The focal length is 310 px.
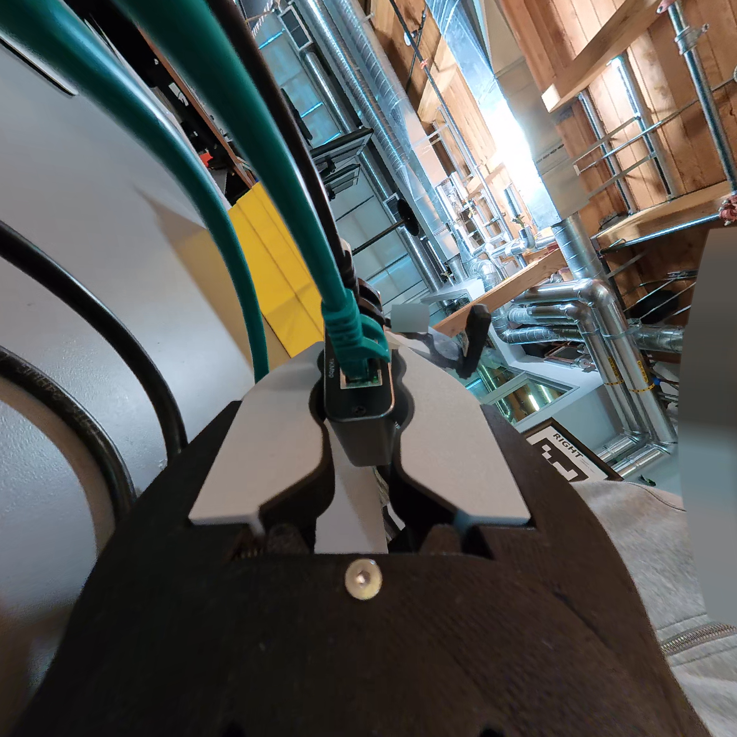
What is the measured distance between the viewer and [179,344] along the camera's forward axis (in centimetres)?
18.4

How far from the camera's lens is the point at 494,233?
4.637 m

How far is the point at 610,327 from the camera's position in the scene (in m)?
2.404

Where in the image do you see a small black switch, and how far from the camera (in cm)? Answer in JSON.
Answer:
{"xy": [361, 402], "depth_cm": 9.3}

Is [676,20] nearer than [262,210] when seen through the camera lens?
No

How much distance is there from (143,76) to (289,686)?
300.3 cm

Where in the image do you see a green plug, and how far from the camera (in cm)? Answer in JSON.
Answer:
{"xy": [351, 339], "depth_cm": 8.2}

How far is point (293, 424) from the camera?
0.085 meters

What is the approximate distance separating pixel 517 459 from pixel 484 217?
5371 mm

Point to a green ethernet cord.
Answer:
[282, 205]

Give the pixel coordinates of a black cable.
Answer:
(295, 151)

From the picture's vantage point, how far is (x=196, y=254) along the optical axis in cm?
30.5

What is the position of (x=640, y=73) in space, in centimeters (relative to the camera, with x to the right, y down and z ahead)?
(193.0, -209.3, 219.1)

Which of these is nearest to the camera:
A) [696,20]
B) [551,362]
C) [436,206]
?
[696,20]

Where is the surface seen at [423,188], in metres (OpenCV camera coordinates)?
(0.857, -2.780, 4.779)

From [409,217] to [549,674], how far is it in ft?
11.861

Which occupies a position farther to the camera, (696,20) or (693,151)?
(693,151)

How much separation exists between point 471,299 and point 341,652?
4.706 metres

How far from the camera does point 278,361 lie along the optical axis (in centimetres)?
34.6

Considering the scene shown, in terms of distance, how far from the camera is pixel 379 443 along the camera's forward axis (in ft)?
0.345

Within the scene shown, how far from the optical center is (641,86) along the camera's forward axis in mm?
2228
